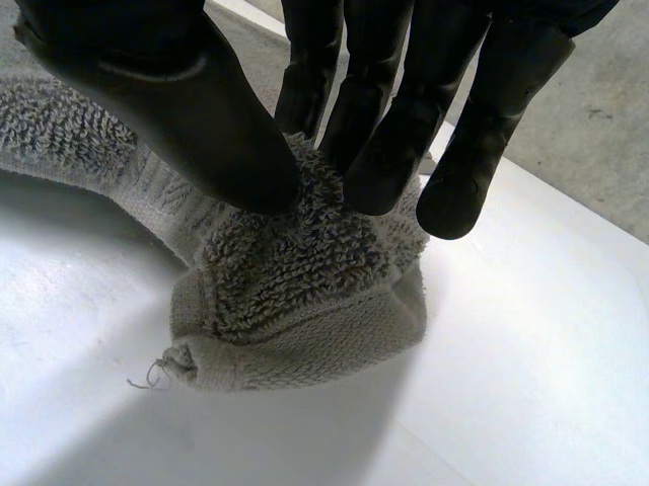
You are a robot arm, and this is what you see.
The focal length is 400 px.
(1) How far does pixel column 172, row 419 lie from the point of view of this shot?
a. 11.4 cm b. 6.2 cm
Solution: a.
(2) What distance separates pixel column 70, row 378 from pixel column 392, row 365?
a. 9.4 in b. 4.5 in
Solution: b.
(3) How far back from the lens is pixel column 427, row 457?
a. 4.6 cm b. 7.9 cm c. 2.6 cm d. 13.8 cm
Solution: d.
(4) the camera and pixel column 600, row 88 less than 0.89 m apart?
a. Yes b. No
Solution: a.
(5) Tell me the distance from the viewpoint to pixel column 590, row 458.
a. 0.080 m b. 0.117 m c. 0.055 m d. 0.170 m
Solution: d.
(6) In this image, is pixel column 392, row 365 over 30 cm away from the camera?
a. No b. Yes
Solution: a.
